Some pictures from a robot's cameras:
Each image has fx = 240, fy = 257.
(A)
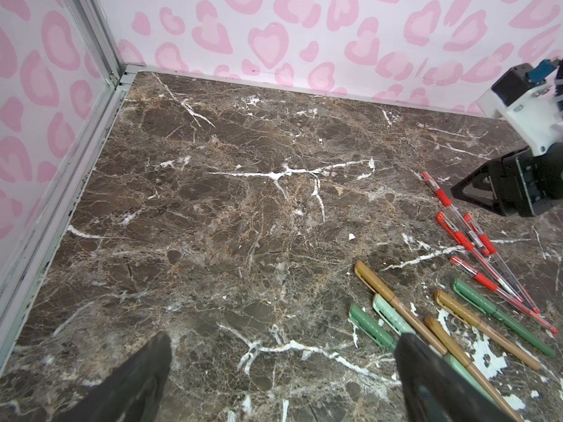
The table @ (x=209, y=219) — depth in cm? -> Approximately 32.2 centimeters
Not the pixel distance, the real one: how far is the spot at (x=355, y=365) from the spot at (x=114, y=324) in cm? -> Approximately 26.6 centimeters
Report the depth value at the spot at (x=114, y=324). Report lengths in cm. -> Approximately 25.3 centimeters
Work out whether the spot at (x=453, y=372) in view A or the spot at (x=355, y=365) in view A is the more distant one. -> The spot at (x=355, y=365) in view A
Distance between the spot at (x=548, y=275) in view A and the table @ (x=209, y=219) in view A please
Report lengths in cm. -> Approximately 51.0 centimeters
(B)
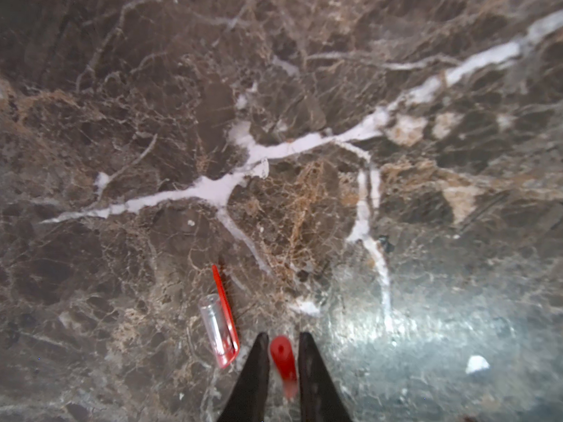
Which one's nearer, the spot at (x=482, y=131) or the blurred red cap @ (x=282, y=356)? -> The spot at (x=482, y=131)
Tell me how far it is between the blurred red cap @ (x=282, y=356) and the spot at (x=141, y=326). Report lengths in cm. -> Approximately 8.1 centimeters
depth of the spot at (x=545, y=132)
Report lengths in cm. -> Approximately 8.5 centimeters
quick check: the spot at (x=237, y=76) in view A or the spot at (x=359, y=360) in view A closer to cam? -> The spot at (x=359, y=360) in view A
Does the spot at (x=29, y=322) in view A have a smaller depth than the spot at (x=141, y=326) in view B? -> No
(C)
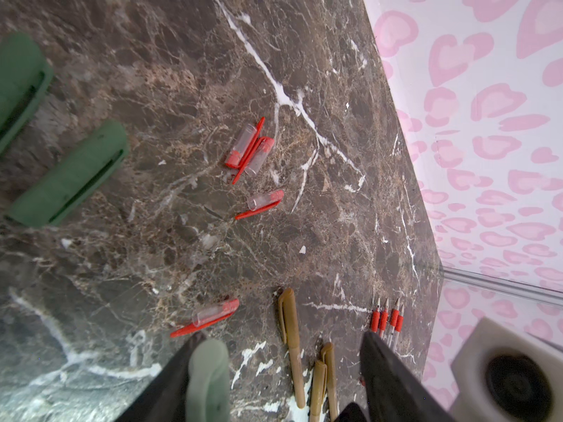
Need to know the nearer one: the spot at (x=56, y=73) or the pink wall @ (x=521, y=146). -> The spot at (x=56, y=73)
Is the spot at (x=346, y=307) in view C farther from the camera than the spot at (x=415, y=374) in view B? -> Yes
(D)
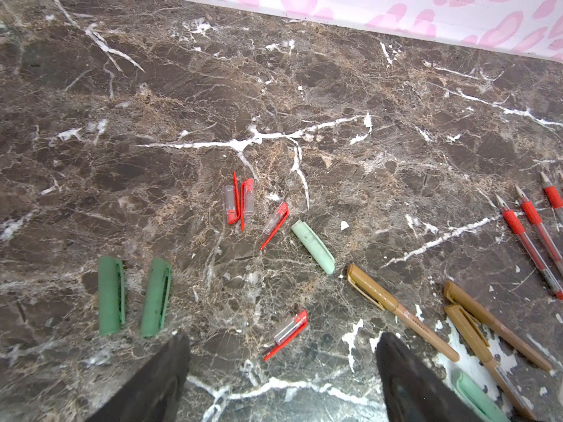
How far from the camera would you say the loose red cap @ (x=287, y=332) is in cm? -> Approximately 21.3 centimeters
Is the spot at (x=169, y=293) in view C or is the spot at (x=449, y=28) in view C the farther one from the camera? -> The spot at (x=449, y=28) in view C
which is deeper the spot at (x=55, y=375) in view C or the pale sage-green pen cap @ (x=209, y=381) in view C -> The spot at (x=55, y=375) in view C
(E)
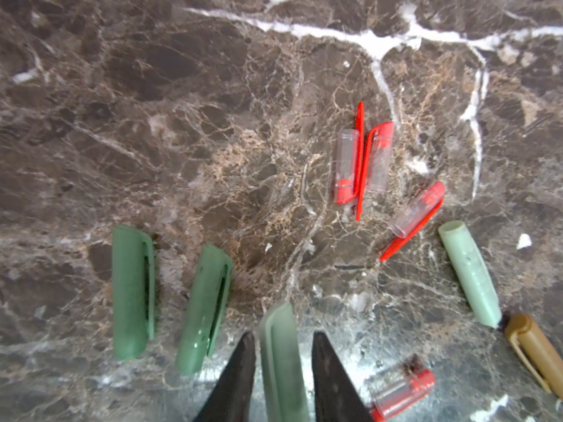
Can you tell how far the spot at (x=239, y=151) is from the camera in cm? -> Approximately 12.4 centimeters
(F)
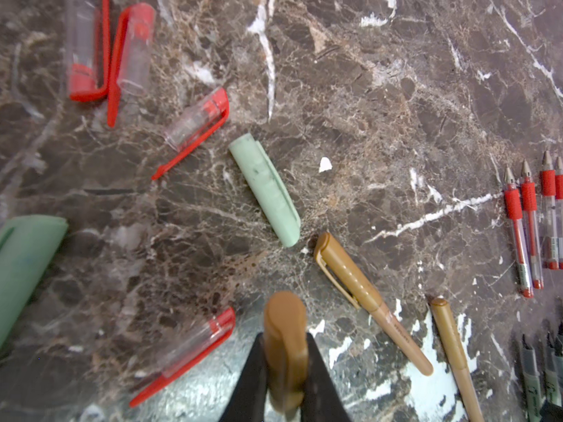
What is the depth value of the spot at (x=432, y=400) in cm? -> Approximately 18.8 centimeters
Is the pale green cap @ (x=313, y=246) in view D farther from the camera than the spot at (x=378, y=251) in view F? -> Yes
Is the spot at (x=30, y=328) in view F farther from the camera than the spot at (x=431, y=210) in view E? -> No
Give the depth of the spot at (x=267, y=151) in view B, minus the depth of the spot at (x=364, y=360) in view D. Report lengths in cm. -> -12.2 centimeters
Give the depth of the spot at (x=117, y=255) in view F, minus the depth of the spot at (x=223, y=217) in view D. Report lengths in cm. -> -13.6 centimeters
